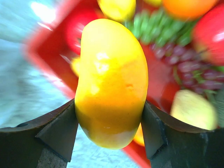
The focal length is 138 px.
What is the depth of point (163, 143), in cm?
7.4
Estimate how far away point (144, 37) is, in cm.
23.9
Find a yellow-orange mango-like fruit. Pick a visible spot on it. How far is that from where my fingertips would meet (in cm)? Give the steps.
Where the fingertips would meet: pixel (109, 100), depth ≈ 14.9 cm
Yellow-orange mango-like fruit: pixel (110, 84), depth ≈ 10.0 cm
Ahead = object depth − fingertip depth = 10.0 − 14.9 = -4.9 cm
Right of the fingertips ≈ 0.2 cm
Down from the fingertips ≈ -1.8 cm
Distance = √(ahead² + right² + down²) = √((-4.9)² + 0.2² + (-1.8)²) = 5.2 cm
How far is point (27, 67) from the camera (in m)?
0.303
